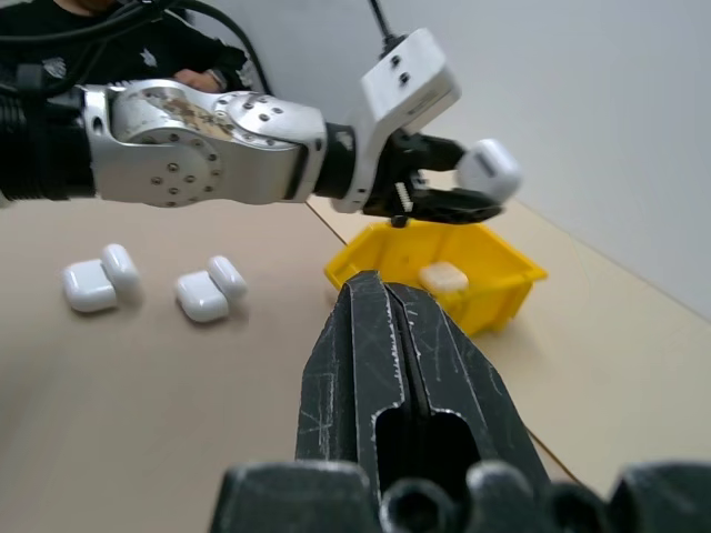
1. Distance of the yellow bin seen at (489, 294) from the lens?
36.1 cm
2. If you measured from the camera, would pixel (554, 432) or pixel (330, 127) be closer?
pixel (330, 127)
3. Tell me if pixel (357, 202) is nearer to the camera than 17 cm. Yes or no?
no
